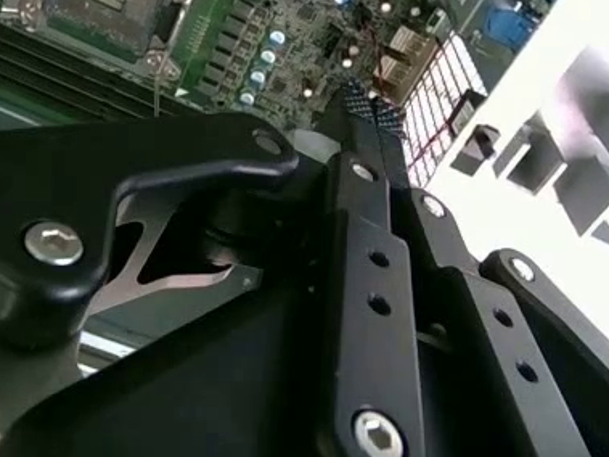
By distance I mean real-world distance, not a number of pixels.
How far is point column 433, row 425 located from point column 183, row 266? 0.049 metres
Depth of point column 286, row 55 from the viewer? 0.351 metres
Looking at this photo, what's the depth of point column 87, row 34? 0.346 metres
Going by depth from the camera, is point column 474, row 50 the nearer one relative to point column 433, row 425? no
